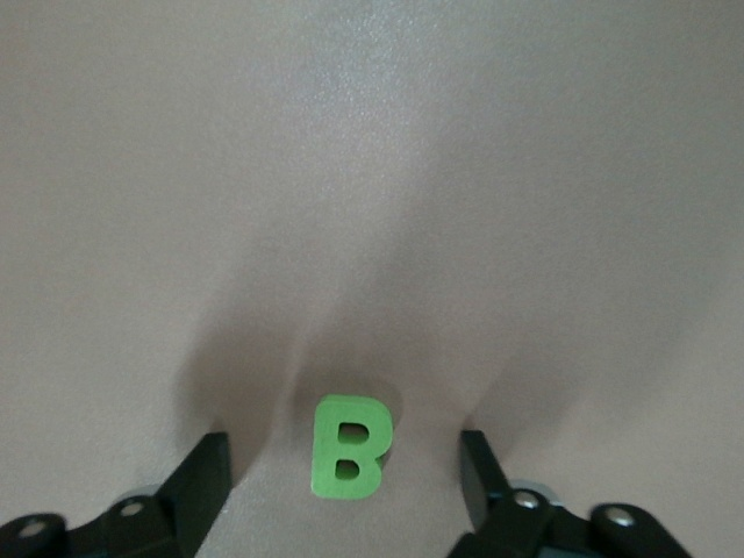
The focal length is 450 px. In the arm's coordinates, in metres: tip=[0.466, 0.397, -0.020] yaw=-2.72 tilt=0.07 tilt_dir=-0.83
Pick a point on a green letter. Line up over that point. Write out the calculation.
Green letter: pixel (352, 442)
Where the gripper would land: (345, 444)
Gap right in the picture ≈ 0.004 m
Gap up in the picture ≈ 0.011 m
Picture right, in the arm's axes = (cos(yaw), sin(yaw)) = (cos(-2.72), sin(-2.72)) = (-0.912, -0.409)
Picture up, in the arm's axes = (-sin(yaw), cos(yaw)) = (0.409, -0.912)
Move = gap right × picture right + gap up × picture up = 0.004 × (-0.912, -0.409) + 0.011 × (0.409, -0.912) = (0.001, -0.012) m
Goal = tip + move = (0.466, 0.397) + (0.001, -0.012) = (0.467, 0.385) m
Length of the move = √(0.001² + (-0.012)²) = 0.012 m
Lined up before moving (within 0.02 m)? 0.012 < 0.02, so yes
